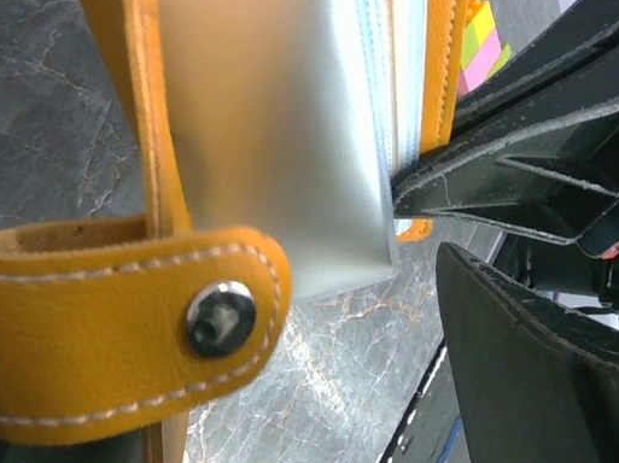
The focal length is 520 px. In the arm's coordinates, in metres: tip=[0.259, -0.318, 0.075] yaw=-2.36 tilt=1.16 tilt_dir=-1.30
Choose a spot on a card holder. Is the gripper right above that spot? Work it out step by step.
Card holder: at (82, 289)
Going straight down, the gripper lands at: (172, 246)
Offset right in the image ≈ -0.087 m
Offset up in the image ≈ 0.005 m, after correcting for the viewing angle (in raw pixels, the point is below the landing spot)
Image right, in the arm's axes = (cos(yaw), sin(yaw)) = (cos(-2.36), sin(-2.36)) = (-0.710, -0.704)
Image up, in the arm's axes = (-sin(yaw), cos(yaw)) = (0.704, -0.710)
Move = offset right · image right + offset up · image up = -0.087 · (-0.710, -0.704) + 0.005 · (0.704, -0.710) = (0.065, 0.058) m
Target = tip + move = (0.259, -0.318) + (0.065, 0.058) = (0.324, -0.260) m
Distance to move = √(0.065² + 0.058²) = 0.087 m
Lined up (within 0.02 m)? 0.087 ≥ 0.02, so no
